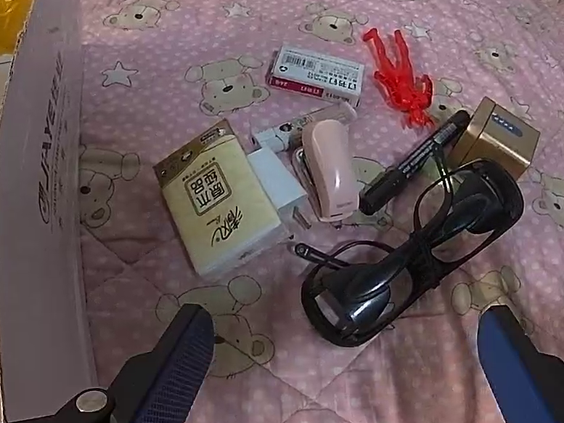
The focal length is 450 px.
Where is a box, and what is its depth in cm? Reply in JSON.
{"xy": [306, 72], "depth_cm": 32.6}
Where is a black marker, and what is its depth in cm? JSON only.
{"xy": [395, 180], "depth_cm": 29.6}
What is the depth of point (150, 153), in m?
0.267
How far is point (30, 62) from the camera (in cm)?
14.8
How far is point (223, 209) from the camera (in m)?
0.225
